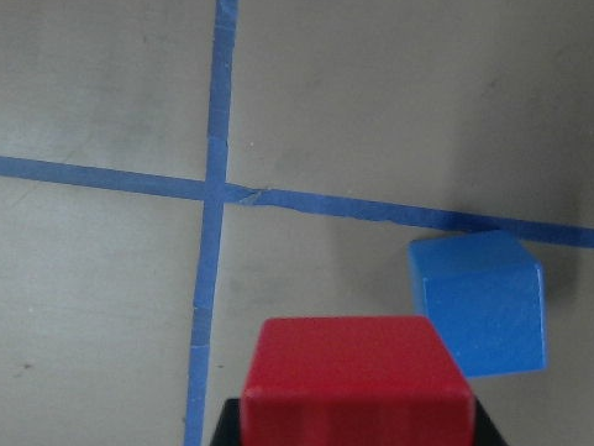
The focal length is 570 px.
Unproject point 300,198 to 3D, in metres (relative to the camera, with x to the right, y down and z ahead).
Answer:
(0.002, -0.012, 0.281)

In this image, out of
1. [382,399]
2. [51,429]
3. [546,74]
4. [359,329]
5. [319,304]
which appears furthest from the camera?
[51,429]

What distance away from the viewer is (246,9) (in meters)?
0.258

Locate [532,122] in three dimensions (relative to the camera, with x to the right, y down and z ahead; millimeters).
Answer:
(110, -47, 264)

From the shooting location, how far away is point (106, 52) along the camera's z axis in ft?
0.878

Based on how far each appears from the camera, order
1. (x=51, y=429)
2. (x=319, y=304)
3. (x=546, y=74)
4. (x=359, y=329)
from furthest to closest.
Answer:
(x=51, y=429)
(x=319, y=304)
(x=546, y=74)
(x=359, y=329)

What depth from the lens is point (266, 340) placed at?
15.4 centimetres

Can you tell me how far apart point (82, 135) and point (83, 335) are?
10.7 cm

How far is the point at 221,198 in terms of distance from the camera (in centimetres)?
28.3

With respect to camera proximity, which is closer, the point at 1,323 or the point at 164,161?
the point at 164,161

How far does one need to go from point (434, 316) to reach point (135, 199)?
155 millimetres

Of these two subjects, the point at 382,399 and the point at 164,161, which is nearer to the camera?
the point at 382,399

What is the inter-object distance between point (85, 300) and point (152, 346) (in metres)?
0.042

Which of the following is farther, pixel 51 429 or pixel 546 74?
pixel 51 429

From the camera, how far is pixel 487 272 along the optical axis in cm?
23.5

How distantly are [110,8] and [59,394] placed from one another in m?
0.207

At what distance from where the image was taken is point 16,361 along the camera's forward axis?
1.036 ft

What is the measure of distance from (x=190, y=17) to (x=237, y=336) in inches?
6.32

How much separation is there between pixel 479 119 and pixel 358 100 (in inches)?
2.26

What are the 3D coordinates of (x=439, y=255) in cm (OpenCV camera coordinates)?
(6.5, 1.5, 25.9)

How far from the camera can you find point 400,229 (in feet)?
0.924

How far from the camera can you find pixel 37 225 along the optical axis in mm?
294

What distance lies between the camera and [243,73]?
266 mm
